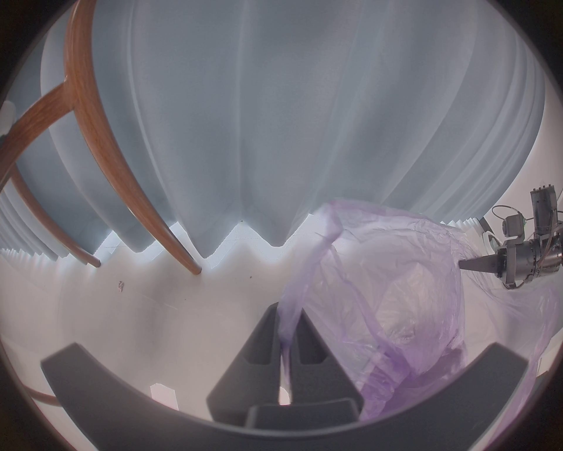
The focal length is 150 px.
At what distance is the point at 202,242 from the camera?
290mm

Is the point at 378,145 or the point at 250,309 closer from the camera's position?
the point at 378,145

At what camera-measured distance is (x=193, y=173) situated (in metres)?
0.192

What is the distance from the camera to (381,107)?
0.190 meters

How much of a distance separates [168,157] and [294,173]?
0.545 ft

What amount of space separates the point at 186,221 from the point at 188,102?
17.5cm

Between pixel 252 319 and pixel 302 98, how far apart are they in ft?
1.254

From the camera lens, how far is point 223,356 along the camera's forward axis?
9.27 inches

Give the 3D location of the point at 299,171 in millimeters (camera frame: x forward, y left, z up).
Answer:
(201, -25, 74)

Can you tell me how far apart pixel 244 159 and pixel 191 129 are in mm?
110

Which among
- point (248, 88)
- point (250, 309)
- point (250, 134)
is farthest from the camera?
point (250, 309)

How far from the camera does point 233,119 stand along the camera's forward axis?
19.4 cm

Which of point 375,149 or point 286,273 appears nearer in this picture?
point 375,149

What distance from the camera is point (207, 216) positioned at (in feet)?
0.867

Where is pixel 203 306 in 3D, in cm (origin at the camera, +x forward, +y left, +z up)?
(29.1, 17.4, -17.9)

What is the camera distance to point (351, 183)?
0.316m

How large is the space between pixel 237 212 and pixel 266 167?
160mm

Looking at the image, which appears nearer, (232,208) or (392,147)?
(392,147)

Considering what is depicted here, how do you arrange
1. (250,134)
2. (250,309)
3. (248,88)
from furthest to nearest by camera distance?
(250,309) > (250,134) > (248,88)

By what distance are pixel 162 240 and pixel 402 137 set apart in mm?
428

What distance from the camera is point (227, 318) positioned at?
28.5 cm

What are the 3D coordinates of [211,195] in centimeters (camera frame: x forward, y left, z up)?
(24.7, 12.1, 5.1)

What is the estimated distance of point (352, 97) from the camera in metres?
0.194
